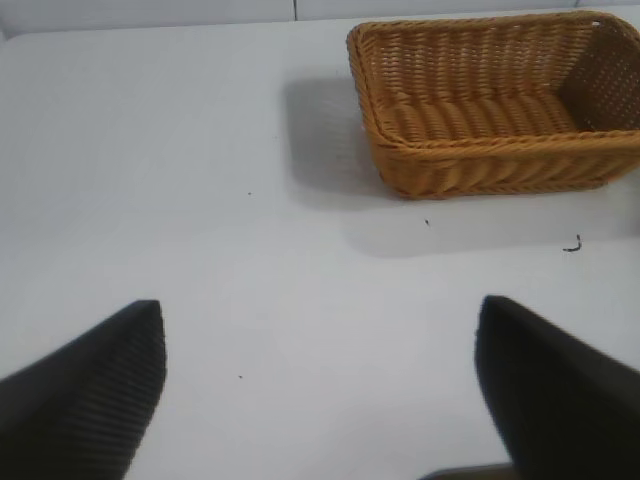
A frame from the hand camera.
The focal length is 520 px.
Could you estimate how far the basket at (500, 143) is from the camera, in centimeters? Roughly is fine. Roughly 36 cm.
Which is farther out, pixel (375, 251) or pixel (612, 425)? Pixel (375, 251).
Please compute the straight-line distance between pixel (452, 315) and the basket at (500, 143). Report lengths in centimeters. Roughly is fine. Roughly 13 cm.
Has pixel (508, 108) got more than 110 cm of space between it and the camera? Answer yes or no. No.
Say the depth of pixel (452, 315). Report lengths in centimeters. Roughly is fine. Roughly 38 cm.
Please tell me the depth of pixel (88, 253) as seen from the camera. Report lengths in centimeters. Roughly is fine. Roughly 40 cm.
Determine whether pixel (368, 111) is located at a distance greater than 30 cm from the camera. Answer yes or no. Yes.
